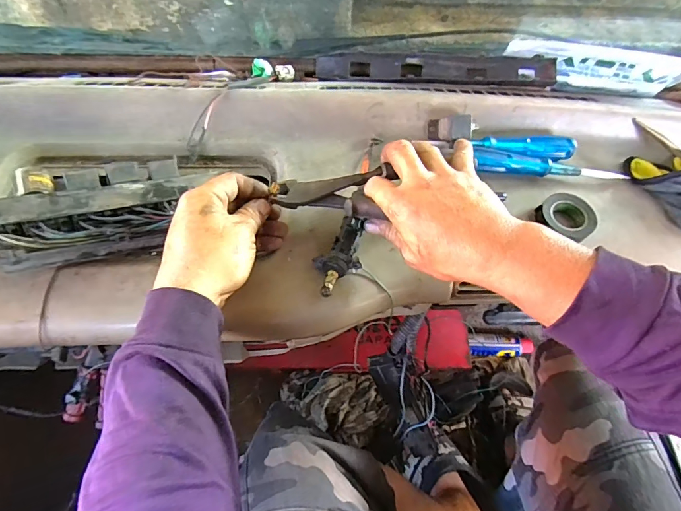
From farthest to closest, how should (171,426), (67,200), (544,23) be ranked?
(544,23) > (67,200) > (171,426)

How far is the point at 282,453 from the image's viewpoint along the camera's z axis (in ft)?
1.53

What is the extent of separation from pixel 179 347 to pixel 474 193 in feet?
0.83

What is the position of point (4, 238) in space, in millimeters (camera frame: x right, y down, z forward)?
(-293, -15, 352)

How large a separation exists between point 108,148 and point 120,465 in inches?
14.06

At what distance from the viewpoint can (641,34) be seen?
1.63 meters

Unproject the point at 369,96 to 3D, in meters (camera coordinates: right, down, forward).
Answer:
(0.033, -0.182, 0.463)

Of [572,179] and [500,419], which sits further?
[500,419]

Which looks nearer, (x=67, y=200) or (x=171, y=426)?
(x=171, y=426)

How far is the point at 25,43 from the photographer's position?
519mm

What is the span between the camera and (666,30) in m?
1.58

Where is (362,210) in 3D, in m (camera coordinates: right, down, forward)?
(0.020, -0.041, 0.368)

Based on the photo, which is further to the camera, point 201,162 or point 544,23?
point 544,23

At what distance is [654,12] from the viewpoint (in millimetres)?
1664

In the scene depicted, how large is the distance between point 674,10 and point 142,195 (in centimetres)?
223.3

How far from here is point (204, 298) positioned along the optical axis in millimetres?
308

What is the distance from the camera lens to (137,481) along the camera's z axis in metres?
0.24

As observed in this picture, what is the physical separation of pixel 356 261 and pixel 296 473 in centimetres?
25.7

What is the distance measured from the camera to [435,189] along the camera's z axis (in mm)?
332

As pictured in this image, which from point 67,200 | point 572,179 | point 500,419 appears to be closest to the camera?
point 67,200

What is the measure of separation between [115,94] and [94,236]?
0.550ft

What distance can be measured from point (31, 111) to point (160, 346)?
1.166 feet

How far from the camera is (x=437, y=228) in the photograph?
1.054 ft
